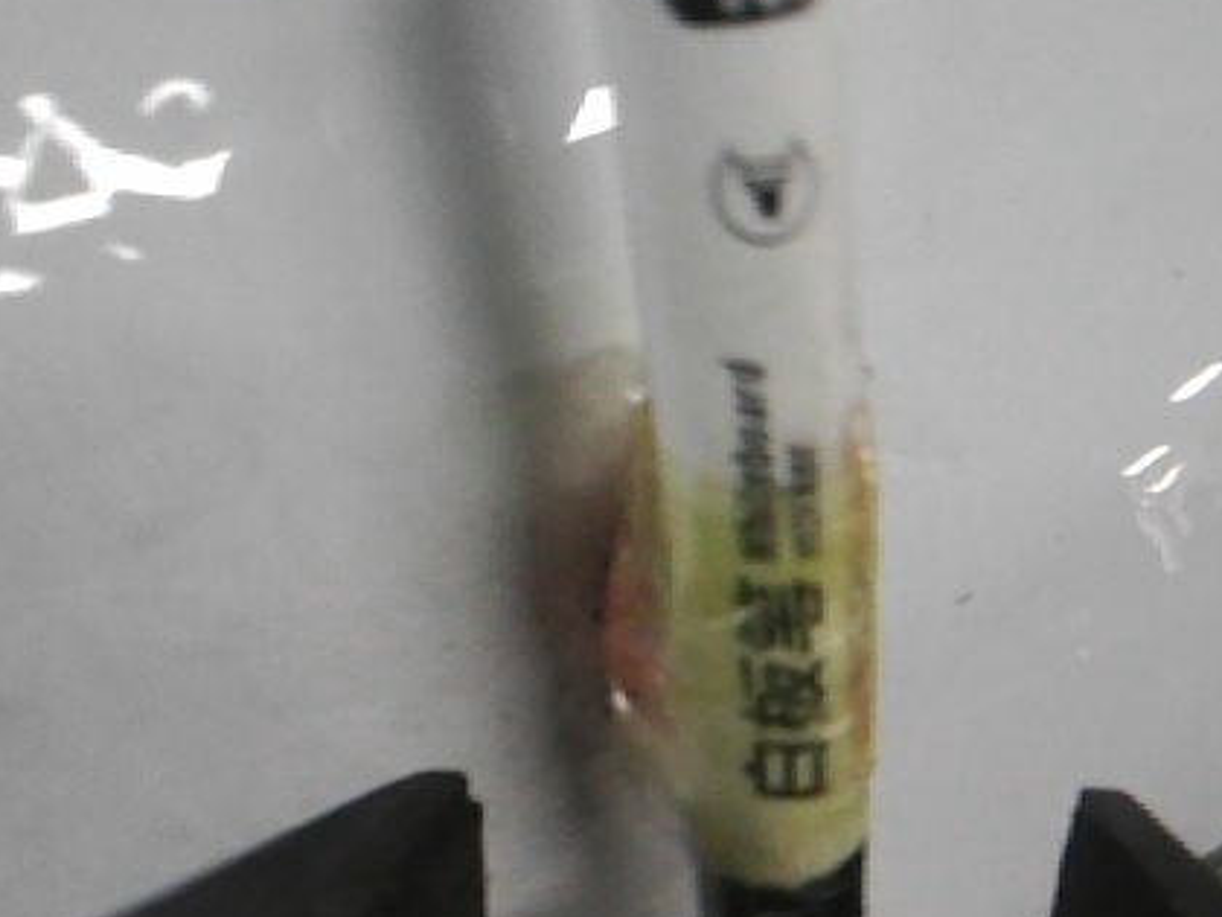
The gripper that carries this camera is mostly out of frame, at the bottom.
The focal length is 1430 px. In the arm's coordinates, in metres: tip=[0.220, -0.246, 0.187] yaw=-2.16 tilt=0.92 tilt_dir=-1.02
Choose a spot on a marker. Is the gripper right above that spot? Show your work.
Marker: at (763, 630)
Spot straight below the gripper: (764, 888)
Offset right in the image ≈ -0.012 m
Offset up in the image ≈ 0.013 m
Image right, in the arm's axes = (cos(yaw), sin(yaw)) = (cos(-2.16), sin(-2.16)) = (-0.556, -0.831)
Image up, in the arm's axes = (-sin(yaw), cos(yaw)) = (0.831, -0.556)
Move = offset right × image right + offset up × image up = -0.012 × (-0.556, -0.831) + 0.013 × (0.831, -0.556) = (0.017, 0.003) m
Goal = tip + move = (0.220, -0.246) + (0.017, 0.003) = (0.237, -0.243) m
Distance to move = √(0.017² + 0.003²) = 0.017 m
Lined up (within 0.02 m)? 0.017 < 0.02, so yes
